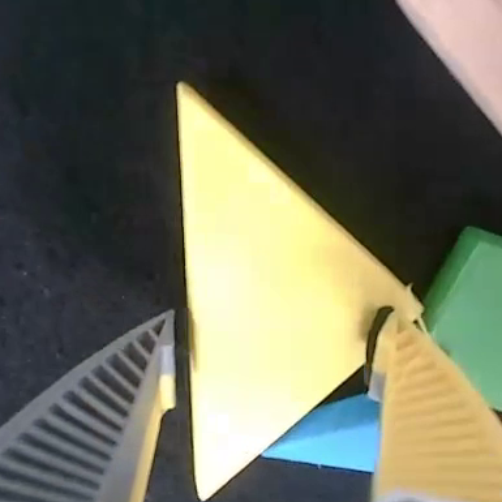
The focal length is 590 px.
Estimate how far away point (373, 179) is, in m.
0.108
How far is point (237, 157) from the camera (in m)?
0.103
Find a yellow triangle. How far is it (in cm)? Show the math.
Pixel: (287, 291)
Edges: (188, 291), (399, 282)
Apparent size = √((399 - 188)² + (291 - 282)²) = 211 px
Physical size ≈ 4.1 cm
Distance from the camera = focal length · physical size / apparent size = 590 · 4.1 / 211 = 11.5 cm
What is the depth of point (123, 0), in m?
0.094
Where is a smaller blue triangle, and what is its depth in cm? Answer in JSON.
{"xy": [337, 434], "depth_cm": 13.3}
